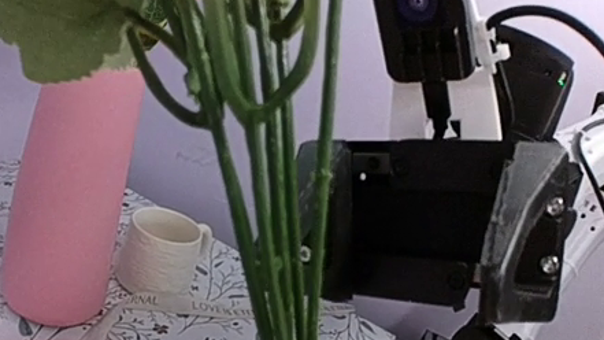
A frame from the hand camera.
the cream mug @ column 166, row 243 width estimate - 9.1 cm
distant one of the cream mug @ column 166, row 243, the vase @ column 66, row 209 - The cream mug
